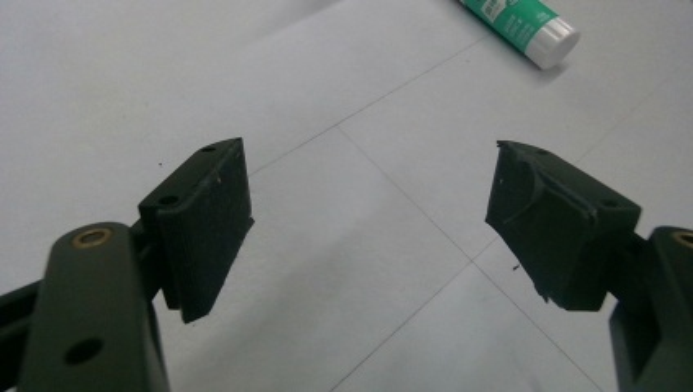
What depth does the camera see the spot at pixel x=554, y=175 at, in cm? 8.2 centimetres
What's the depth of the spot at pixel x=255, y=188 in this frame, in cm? 16.3 centimetres
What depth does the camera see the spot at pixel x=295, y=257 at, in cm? 14.7 centimetres
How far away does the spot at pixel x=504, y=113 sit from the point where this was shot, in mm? 194 millimetres
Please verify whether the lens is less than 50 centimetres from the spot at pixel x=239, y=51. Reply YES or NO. YES
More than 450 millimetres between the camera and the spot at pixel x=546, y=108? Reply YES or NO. NO
